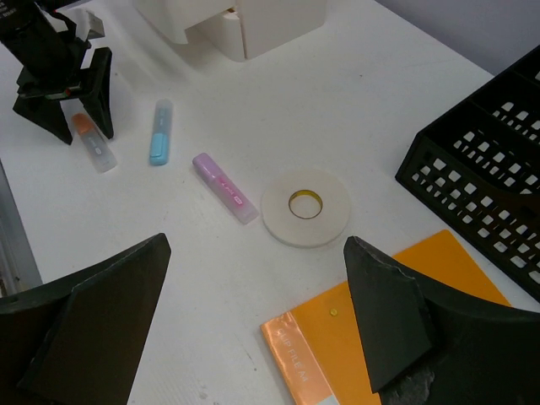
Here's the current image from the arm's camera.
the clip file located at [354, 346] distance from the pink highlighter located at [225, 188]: 23.1 centimetres
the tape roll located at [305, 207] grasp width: 10.8 centimetres
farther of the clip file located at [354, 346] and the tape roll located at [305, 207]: The tape roll
